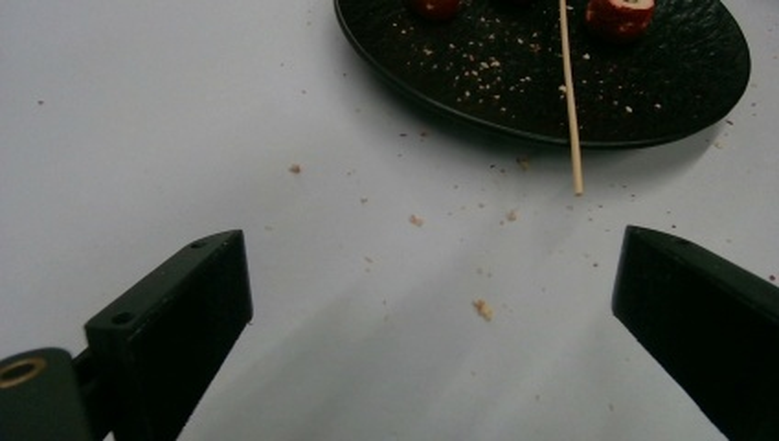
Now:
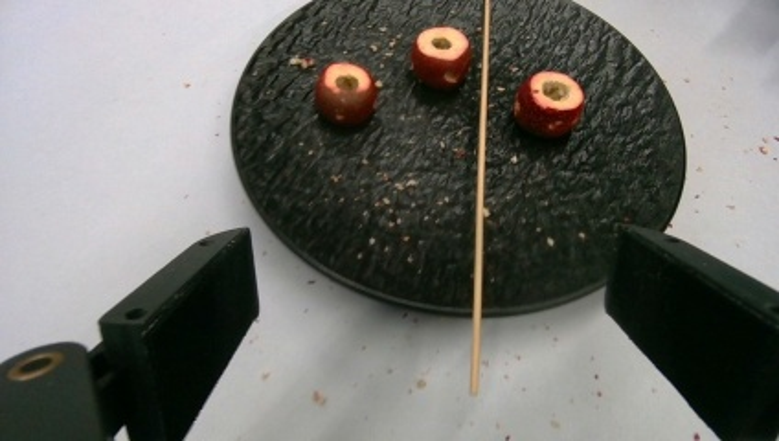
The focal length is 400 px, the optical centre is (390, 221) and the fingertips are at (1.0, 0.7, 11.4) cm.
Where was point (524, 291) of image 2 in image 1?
[610, 135]
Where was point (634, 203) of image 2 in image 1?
[704, 86]
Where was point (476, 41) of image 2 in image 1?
out of view
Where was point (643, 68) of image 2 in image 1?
out of view
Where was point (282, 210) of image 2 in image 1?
[384, 60]
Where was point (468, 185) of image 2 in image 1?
[546, 71]
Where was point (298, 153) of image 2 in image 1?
[392, 30]
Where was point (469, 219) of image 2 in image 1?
[550, 93]
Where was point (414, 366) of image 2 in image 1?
[503, 204]
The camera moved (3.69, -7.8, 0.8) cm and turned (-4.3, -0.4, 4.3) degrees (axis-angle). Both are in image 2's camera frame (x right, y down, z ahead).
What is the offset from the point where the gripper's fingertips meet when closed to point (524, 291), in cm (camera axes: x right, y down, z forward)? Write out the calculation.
Same point in image 1: (610, 135)
Lens distortion: small
With the camera's turn undone = (610, 135) rotated by (4.3, 0.4, -4.3) degrees = (610, 86)
Parallax in y = 86 - 291 = -205 px
Pixels from centre = 86 - 221 = -135 px
Depth = (focal length × move down - pixels from centre × move ahead) / parallax = (400 × (-7.8) - (-135) × 0.8) / (-205) = (-3120 - (-108)) / (-205) = -3012 / (-205) = 14.7 cm
Right of the camera = (x - centre x) × depth / focal length = (524 - 390) × 14.7 / 400 = 4.9 cm
Down from the camera = (y - centre y) × depth / focal length = (291 - 221) × 14.7 / 400 = 2.6 cm
Offset = (right, down, depth) - fingertips = (4.9, 2.6, 14.7) - (1.0, 0.7, 11.4) = (3.9, 1.9, 3.3) cm
If I closed now, would that point be between the fingertips? no
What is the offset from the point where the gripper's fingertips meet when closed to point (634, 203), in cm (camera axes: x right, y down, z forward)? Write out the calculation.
Same point in image 1: (704, 86)
Lens distortion: small
With the camera's turn undone = (704, 86) rotated by (4.3, 0.4, -4.3) degrees = (706, 26)
Parallax in y = 26 - 203 = -177 px
Pixels from centre = 26 - 221 = -195 px
Depth = (focal length × move down - pixels from centre × move ahead) / parallax = (400 × (-7.8) - (-195) × 0.8) / (-177) = (-3120 - (-156)) / (-177) = -2964 / (-177) = 16.7 cm
Right of the camera = (x - centre x) × depth / focal length = (634 - 390) × 16.7 / 400 = 10.2 cm
Down from the camera = (y - centre y) × depth / focal length = (203 - 221) × 16.7 / 400 = -0.8 cm
Offset = (right, down, depth) - fingertips = (10.2, -0.8, 16.7) - (1.0, 0.7, 11.4) = (9.2, -1.5, 5.3) cm
If I closed now, would that point be between the fingertips? no
